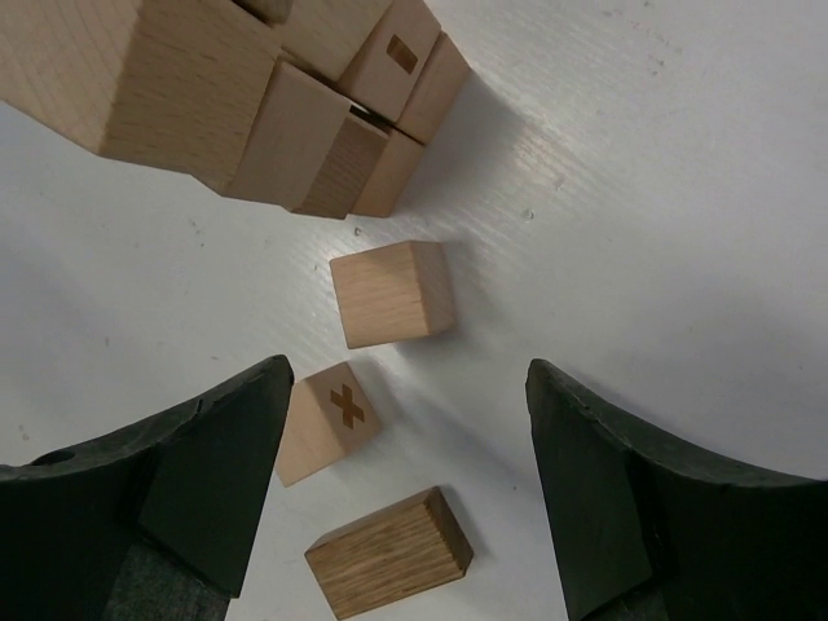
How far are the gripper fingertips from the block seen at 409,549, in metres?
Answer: approx. 0.075 metres
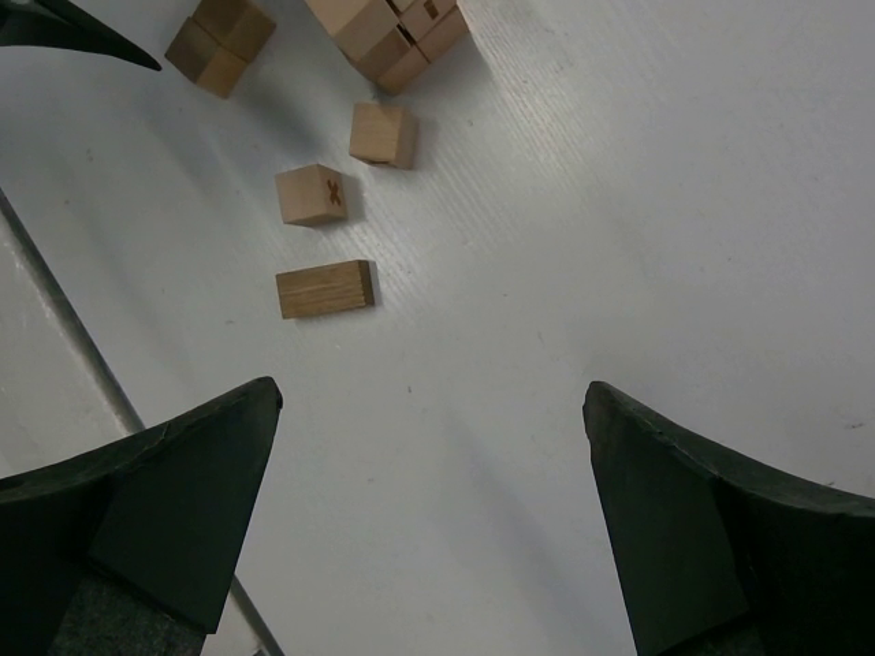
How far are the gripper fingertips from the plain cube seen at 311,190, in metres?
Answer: approx. 0.208 metres
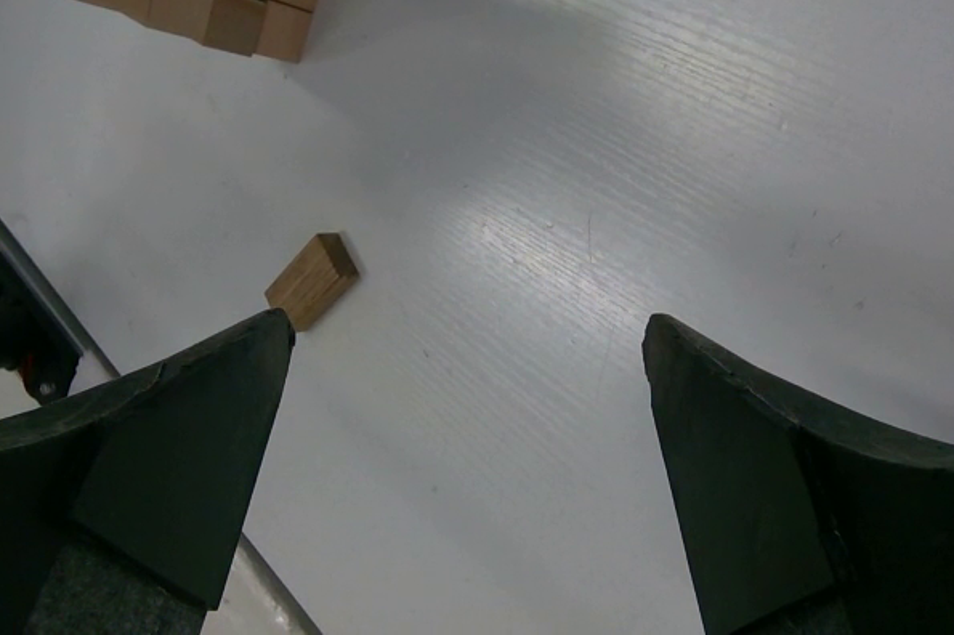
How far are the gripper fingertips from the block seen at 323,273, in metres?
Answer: approx. 0.203 metres
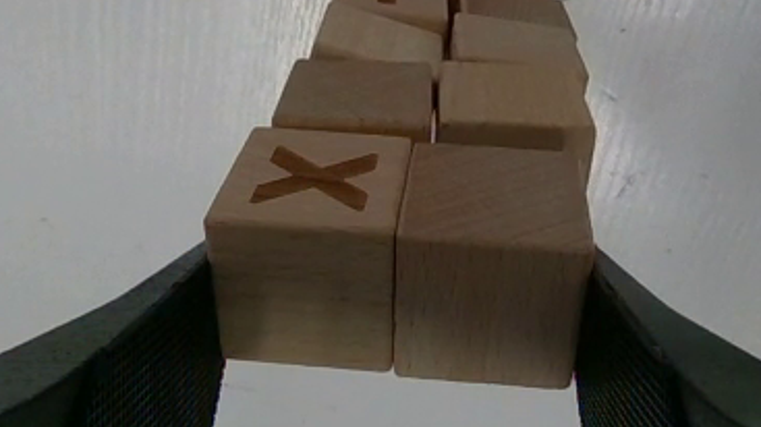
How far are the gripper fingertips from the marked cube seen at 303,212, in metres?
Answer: approx. 0.027 metres
